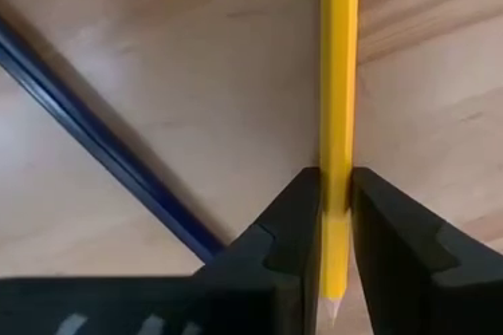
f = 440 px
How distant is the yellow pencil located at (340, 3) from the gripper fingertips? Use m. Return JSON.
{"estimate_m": 0.045}
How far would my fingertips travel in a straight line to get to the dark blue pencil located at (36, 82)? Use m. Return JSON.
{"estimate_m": 0.076}
